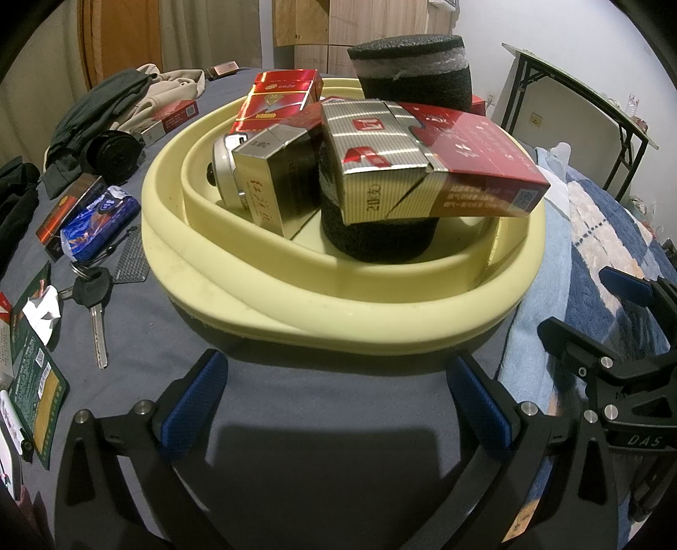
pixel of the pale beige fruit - not in the image
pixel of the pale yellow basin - (339, 322)
